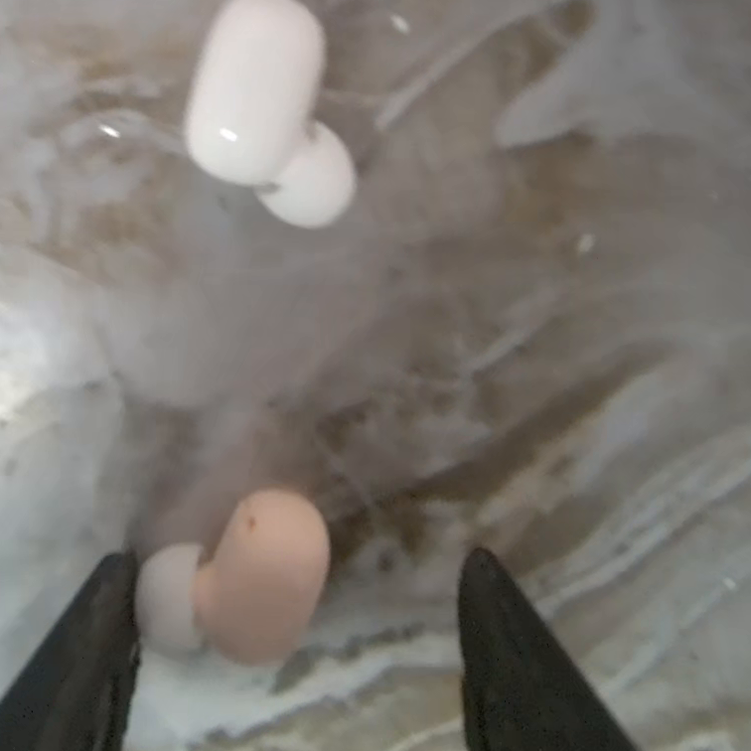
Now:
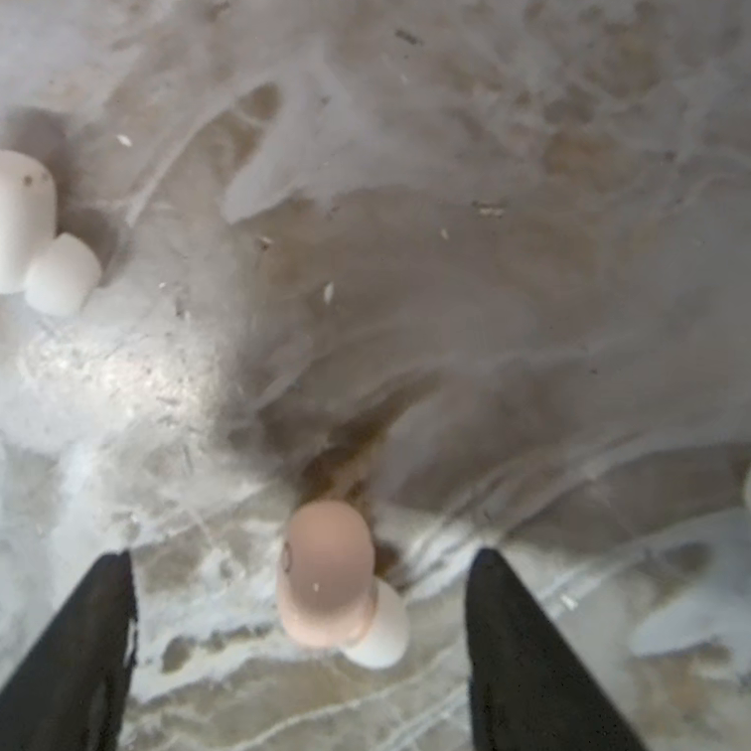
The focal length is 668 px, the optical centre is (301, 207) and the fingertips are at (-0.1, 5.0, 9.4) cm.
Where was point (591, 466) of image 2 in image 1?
out of view
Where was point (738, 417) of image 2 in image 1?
out of view
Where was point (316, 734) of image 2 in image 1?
[443, 750]
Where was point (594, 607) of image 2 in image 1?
out of view
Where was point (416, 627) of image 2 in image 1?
[578, 620]
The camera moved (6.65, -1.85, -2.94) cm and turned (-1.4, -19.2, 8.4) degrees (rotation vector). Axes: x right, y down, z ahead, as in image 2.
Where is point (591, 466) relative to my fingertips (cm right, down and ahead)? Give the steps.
Match in image 1: out of view, so can't triangulate
Depth by eye: about 10.5 cm
Right of the camera: about 4.6 cm
Down from the camera: about 3.8 cm
From the fingertips = (right, down, depth) - fingertips = (4.6, 3.8, 10.5) - (-0.1, 5.0, 9.4) = (4.7, -1.2, 1.1) cm
Between the fingers? maybe
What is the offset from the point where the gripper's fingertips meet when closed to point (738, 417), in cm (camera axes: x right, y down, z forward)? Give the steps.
Match in image 1: out of view, so can't triangulate
Depth by eye: about 9.9 cm
Right of the camera: about 6.5 cm
Down from the camera: about 2.9 cm
From the fingertips = (right, down, depth) - fingertips = (6.5, 2.9, 9.9) - (-0.1, 5.0, 9.4) = (6.6, -2.1, 0.5) cm
Between the fingers? no
